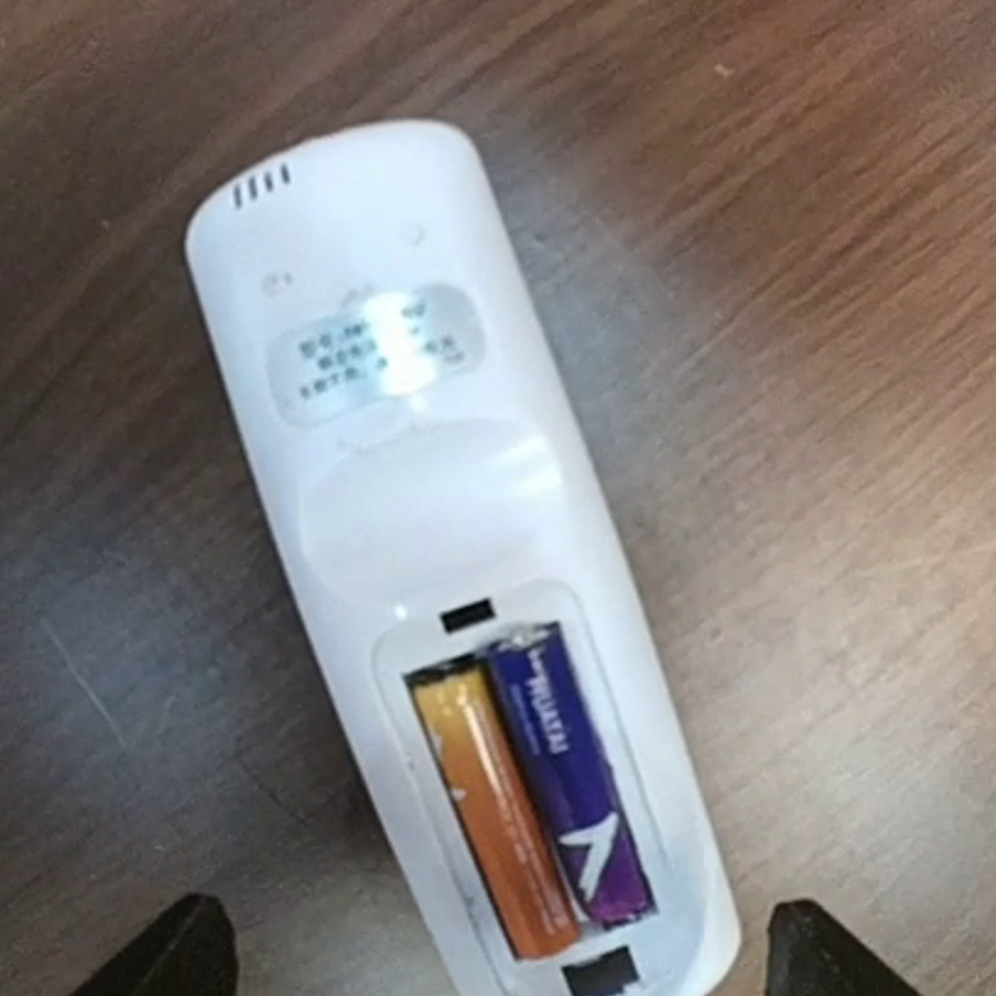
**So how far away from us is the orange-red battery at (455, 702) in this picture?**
~10.4 centimeters

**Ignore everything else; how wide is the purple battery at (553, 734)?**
~1.1 centimeters

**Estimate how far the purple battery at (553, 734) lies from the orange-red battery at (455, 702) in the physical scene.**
~1.3 centimeters

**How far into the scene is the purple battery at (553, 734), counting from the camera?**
~10.4 centimeters

